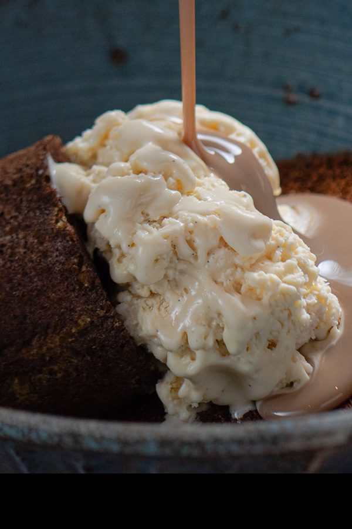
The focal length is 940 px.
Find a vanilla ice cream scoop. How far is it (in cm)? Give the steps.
Location: (196, 261)
Edge pixels: (104, 115), (280, 390)
Span in the image = √((280 - 104)² + (390 - 115)²) = 326 px
True span ≈ 7.5 cm
Depth = focal length × true span / span in the image = 940 × 7.5 / 326 = 21.6 cm
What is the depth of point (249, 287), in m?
0.210
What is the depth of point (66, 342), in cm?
22.0
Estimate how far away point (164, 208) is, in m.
0.217
